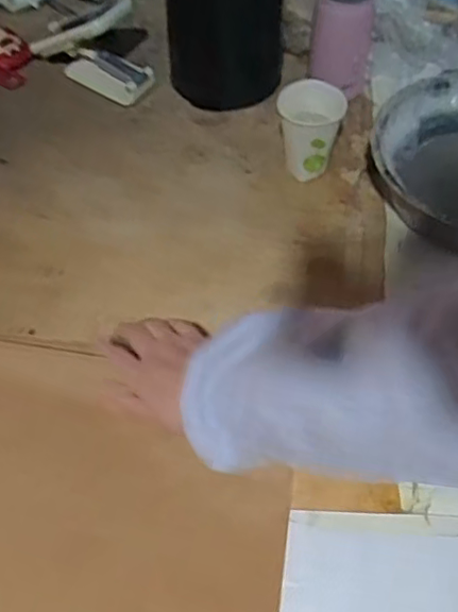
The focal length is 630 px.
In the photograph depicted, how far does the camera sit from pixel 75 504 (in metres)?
0.50

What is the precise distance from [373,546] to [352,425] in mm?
175

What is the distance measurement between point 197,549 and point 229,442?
0.301ft

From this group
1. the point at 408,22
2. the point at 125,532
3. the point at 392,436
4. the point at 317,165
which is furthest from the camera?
the point at 408,22

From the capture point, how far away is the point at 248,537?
18.68 inches

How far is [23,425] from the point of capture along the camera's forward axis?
539 millimetres

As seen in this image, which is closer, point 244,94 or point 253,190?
point 253,190

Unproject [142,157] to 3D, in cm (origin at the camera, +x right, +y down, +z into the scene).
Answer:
(-10.3, -17.2, 79.6)

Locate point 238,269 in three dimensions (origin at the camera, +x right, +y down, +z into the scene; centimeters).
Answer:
(1.0, -3.6, 69.2)

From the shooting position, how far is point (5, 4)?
976 mm

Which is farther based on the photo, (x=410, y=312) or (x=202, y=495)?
(x=202, y=495)

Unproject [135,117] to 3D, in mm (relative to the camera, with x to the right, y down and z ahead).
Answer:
(-117, -230, 841)

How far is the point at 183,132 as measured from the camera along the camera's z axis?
822mm

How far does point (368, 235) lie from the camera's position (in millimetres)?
727

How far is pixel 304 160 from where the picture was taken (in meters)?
0.75

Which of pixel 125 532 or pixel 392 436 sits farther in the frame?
pixel 125 532

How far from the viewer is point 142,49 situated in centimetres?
92.0

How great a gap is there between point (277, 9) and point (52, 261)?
0.43 meters

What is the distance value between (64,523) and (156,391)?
13.1cm

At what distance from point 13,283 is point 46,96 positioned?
29.6cm

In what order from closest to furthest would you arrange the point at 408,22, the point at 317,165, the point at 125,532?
the point at 125,532 < the point at 317,165 < the point at 408,22

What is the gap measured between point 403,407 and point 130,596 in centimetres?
24.9

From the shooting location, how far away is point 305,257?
69.9 centimetres
